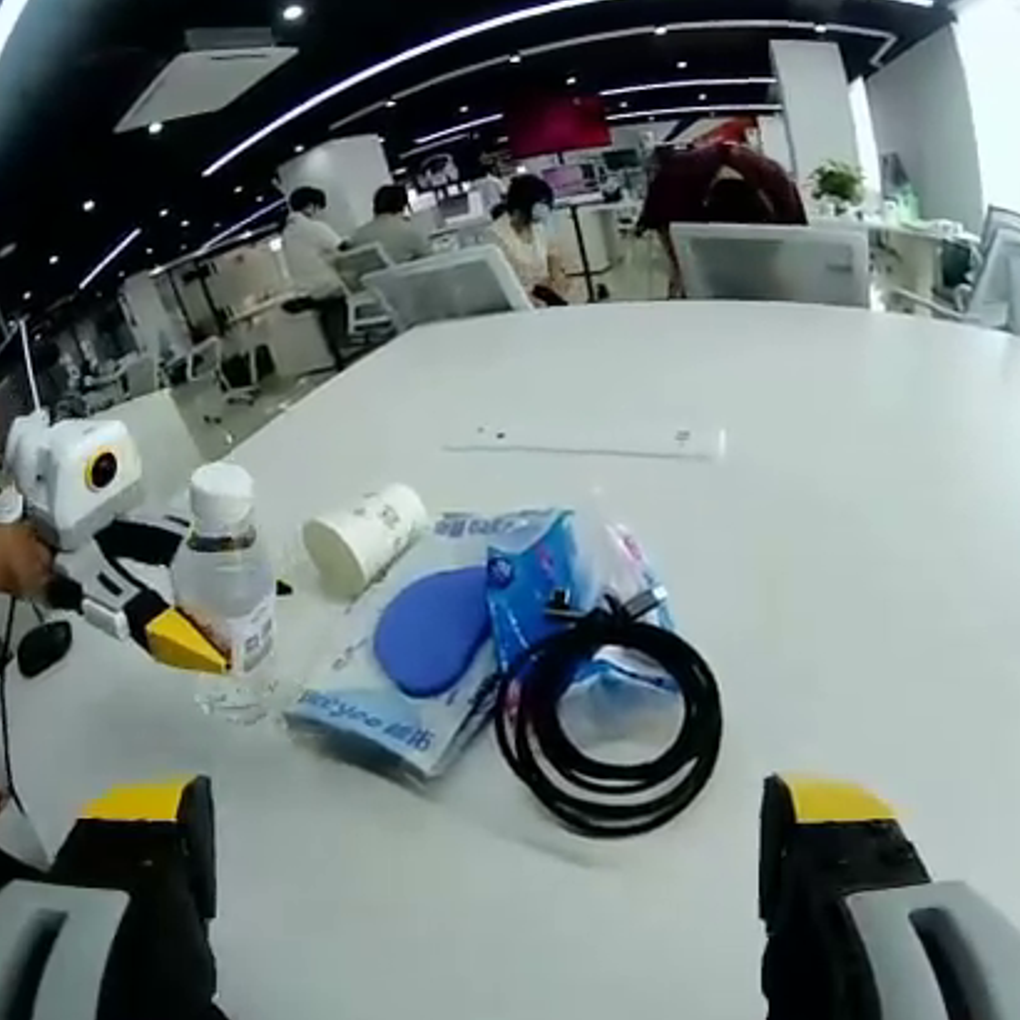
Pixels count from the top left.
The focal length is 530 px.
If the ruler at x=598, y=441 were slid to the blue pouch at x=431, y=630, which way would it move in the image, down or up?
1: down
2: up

1: down

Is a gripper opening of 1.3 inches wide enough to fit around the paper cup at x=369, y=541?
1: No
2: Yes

1: No

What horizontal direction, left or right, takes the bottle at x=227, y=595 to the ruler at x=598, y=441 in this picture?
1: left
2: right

2: right

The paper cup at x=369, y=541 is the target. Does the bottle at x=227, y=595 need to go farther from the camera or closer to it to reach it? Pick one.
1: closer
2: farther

2: farther

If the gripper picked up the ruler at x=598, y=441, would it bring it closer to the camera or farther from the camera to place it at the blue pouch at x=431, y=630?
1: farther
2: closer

2: closer

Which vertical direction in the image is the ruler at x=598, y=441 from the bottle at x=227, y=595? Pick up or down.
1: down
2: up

2: up

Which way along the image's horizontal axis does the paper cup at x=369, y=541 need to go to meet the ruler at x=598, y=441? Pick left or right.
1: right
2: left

1: right

